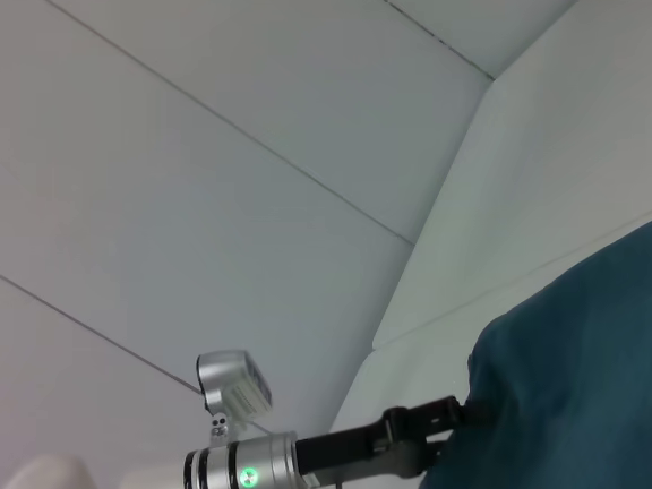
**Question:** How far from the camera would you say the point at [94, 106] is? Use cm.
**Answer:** 103.4

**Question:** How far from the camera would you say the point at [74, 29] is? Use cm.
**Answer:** 104.8

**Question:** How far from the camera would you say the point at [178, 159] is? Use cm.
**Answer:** 106.3

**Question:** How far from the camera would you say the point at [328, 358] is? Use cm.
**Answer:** 108.2

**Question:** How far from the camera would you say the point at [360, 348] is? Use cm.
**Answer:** 110.6

